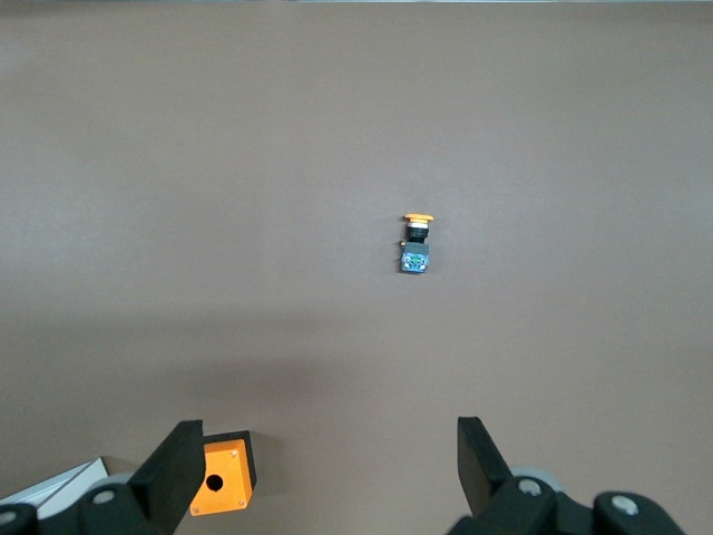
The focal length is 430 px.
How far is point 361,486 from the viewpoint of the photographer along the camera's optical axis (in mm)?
610

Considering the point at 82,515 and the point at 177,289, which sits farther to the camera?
the point at 177,289

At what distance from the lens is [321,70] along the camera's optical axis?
1.940ft

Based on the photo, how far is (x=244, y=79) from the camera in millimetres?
591

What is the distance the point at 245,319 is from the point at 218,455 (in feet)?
0.580

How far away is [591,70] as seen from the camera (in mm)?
596

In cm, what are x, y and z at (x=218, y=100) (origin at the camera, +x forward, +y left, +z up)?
(59.1, 19.3, 23.2)

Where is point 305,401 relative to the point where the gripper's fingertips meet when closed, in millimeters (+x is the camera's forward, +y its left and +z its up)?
(441, 64, -126)

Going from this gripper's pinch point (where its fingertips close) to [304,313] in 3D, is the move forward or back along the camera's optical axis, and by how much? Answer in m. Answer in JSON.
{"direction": "forward", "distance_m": 0.438}

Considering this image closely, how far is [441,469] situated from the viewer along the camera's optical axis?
2.005 feet

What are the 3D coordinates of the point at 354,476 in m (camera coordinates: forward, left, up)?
(0.610, 0.006, -0.294)

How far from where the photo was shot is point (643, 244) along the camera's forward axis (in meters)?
0.604

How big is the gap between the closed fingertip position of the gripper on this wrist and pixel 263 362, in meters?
0.462

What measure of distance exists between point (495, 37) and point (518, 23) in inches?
1.48

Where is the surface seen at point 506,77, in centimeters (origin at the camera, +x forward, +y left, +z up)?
(59.5, -20.4, 26.6)

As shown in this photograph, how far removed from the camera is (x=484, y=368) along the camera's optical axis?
607mm

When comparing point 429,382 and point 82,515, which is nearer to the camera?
point 82,515

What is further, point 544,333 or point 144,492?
point 544,333

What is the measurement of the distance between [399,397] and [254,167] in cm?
37.9

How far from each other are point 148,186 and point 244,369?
0.940 feet

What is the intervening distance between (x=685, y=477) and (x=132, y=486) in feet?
2.520

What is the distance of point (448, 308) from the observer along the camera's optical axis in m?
0.604

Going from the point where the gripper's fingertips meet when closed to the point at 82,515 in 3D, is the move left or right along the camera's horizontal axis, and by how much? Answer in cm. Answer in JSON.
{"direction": "left", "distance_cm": 5.2}

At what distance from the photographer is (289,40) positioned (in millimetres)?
589

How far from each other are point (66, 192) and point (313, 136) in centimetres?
35.2
